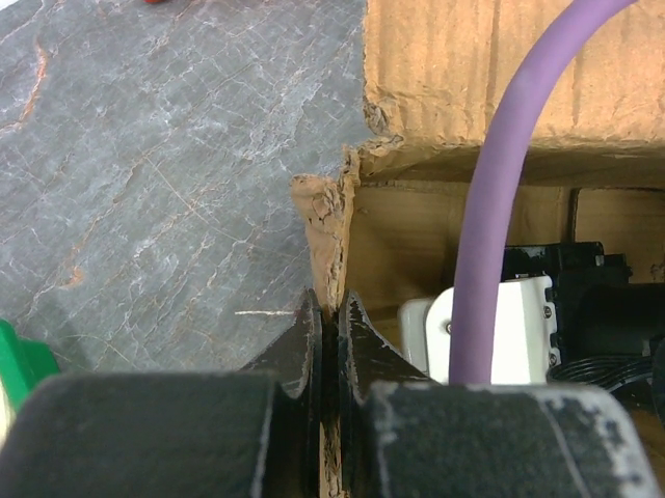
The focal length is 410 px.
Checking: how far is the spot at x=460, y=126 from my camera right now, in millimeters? Depth: 118 millimeters.
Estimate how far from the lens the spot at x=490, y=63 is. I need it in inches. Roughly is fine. It's roughly 5 inches from the lens.
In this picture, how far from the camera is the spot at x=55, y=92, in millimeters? The spot at x=55, y=92 sits about 360 millimeters away.
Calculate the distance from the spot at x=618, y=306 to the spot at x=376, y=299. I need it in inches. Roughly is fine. Looks like 6 inches.
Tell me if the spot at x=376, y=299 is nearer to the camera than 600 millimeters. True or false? true
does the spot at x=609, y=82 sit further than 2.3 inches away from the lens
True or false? true
